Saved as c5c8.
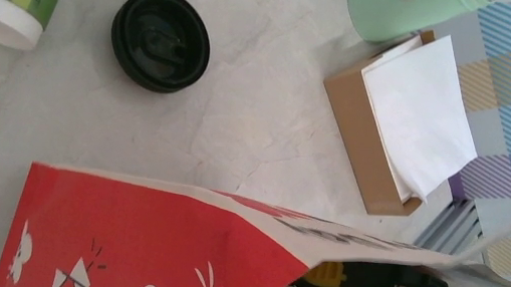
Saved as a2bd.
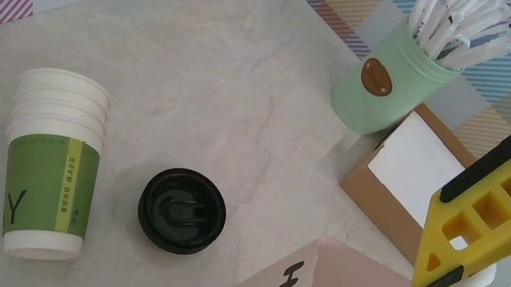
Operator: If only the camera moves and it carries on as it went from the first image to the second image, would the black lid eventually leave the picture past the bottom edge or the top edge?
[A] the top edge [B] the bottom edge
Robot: [B]
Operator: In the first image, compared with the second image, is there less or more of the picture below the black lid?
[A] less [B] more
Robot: [B]
